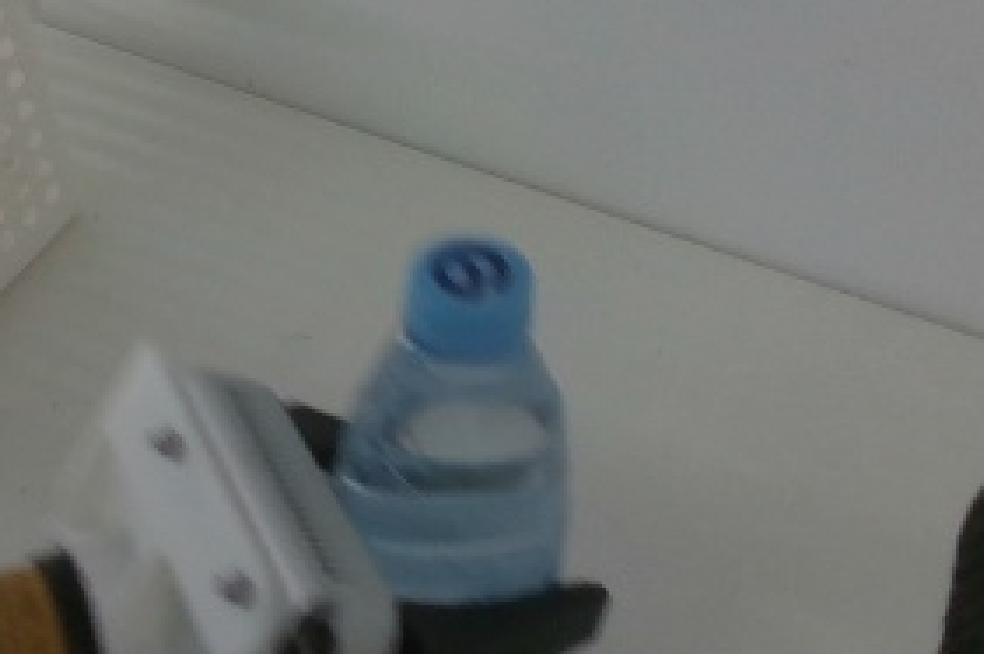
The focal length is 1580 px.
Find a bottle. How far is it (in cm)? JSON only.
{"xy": [453, 445], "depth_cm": 40.7}
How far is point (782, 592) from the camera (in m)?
0.504
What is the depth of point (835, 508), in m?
0.524
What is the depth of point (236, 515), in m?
0.323
